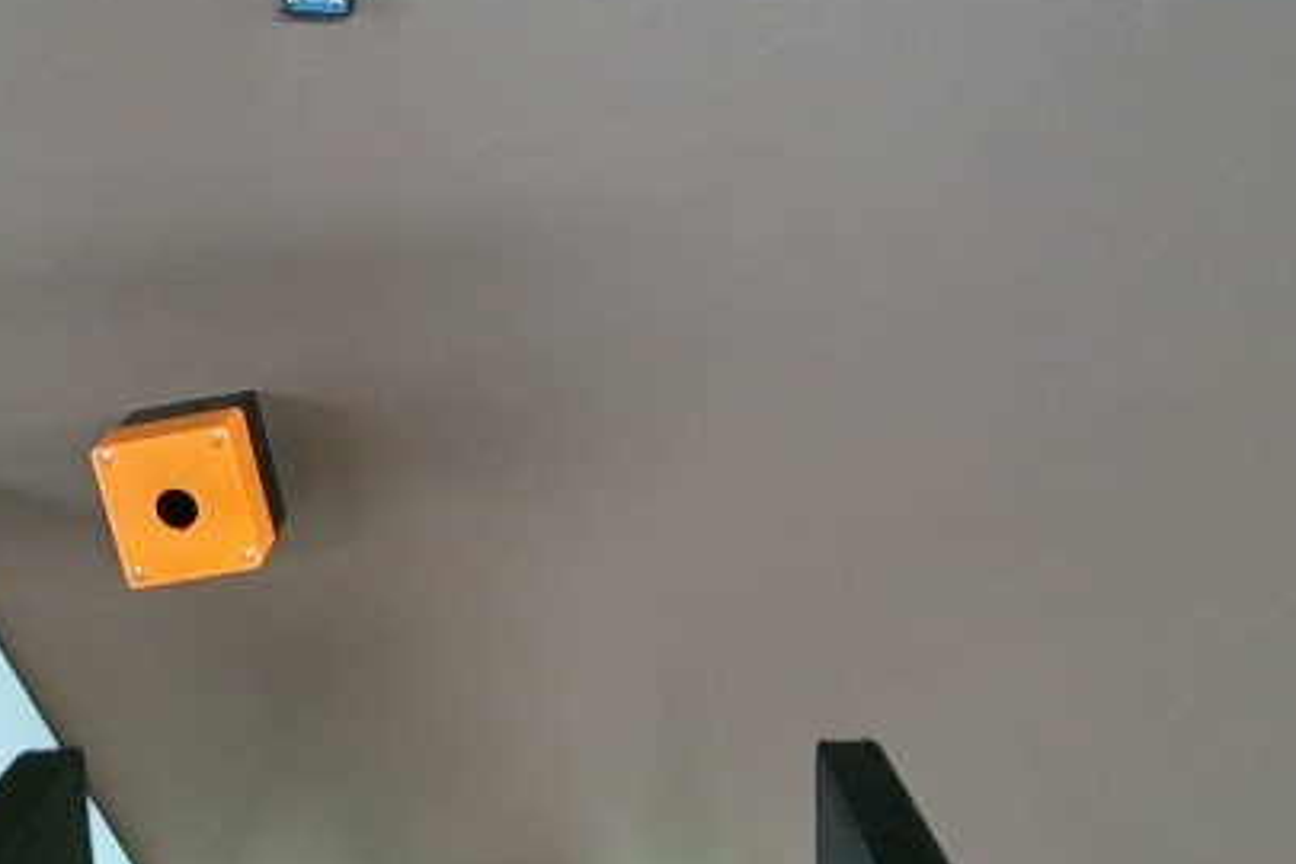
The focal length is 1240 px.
(1) Planning a pinch grasp: is the orange box narrower than the 0.038 metres finger gap?
Solution: no
(2) What depth would a depth sensor at the camera report for the orange box?
Solution: 0.622 metres
